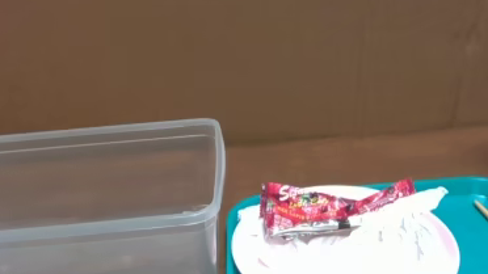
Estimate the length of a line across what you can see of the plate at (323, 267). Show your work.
Real size ≈ 16.6 cm
Edge pixels: (237, 265), (457, 272)
Apparent size = √((457 - 237)² + (272 - 265)²) = 220 px
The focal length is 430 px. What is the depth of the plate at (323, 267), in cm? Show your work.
Depth = focal length × real size / apparent size = 430 × 16.6 / 220 = 32.4 cm
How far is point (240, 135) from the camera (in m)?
0.622
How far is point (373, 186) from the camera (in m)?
0.453
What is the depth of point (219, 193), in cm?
29.9
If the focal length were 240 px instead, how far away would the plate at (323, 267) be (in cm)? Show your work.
Depth = focal length × real size / apparent size = 240 × 16.6 / 220 = 18.1 cm
